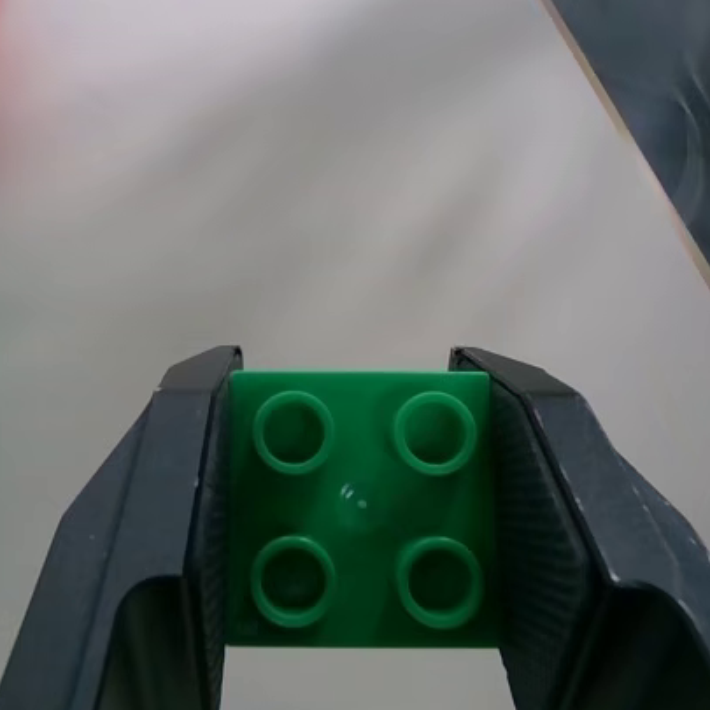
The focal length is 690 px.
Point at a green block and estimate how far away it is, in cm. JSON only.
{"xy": [360, 470], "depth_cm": 8.0}
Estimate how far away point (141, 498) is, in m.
0.063
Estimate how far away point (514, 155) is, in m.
0.226
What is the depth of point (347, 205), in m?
0.217
